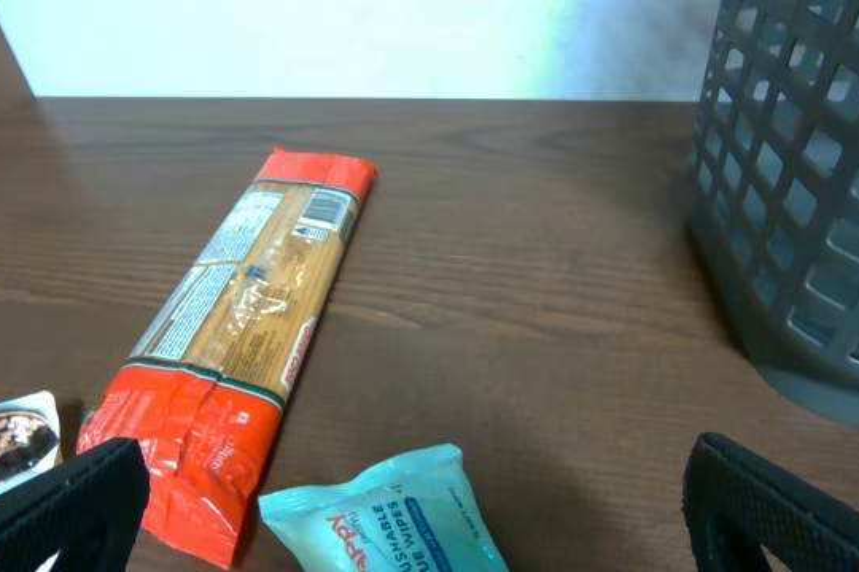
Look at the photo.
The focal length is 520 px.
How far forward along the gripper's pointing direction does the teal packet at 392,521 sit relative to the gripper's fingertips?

5.5cm

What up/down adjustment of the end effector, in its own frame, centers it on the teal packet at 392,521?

down by 8.0cm

